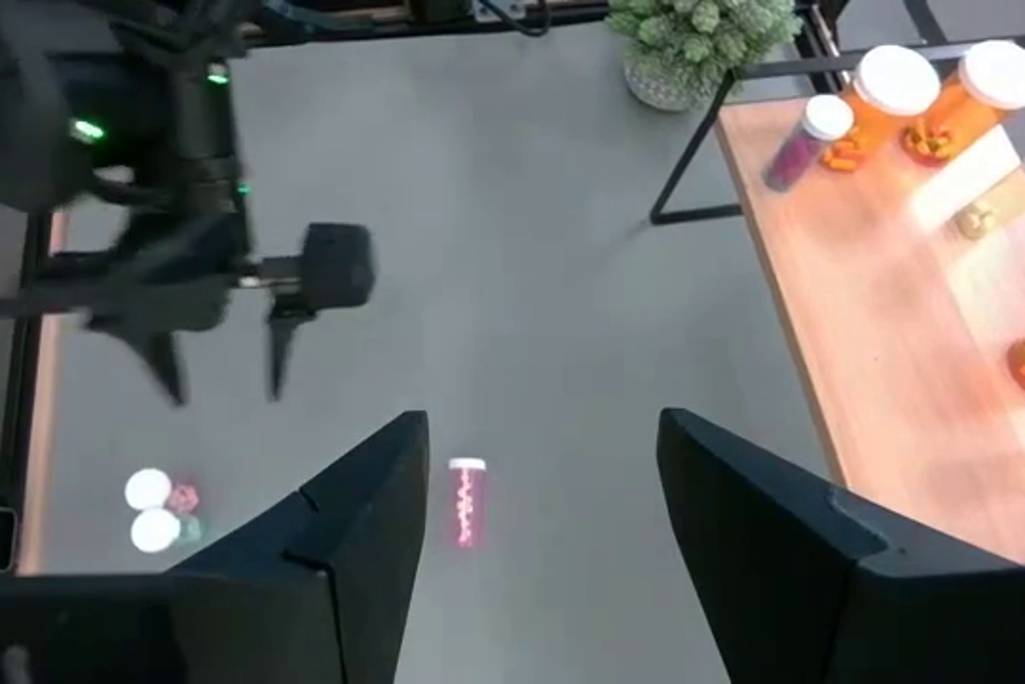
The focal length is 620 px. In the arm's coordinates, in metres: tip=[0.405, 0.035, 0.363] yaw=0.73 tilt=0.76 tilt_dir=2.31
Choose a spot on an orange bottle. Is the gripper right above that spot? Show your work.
Orange bottle: at (889, 95)
Spot straight below the gripper: (515, 563)
Offset right in the picture ≈ 0.206 m
Offset up in the picture ≈ 0.233 m
Picture right, in the arm's axes = (cos(yaw), sin(yaw)) = (cos(0.73), sin(0.73)) = (0.745, 0.667)
Picture up, in the arm's axes = (-sin(yaw), cos(yaw)) = (-0.667, 0.745)
Move = offset right × picture right + offset up × picture up = 0.206 × (0.745, 0.667) + 0.233 × (-0.667, 0.745) = (-0.002, 0.311) m
Target = tip + move = (0.405, 0.035) + (-0.002, 0.311) = (0.403, 0.346) m
Distance to move = √((-0.002)² + 0.311²) = 0.311 m
Lined up (within 0.02 m)? 0.311 ≥ 0.02, so no
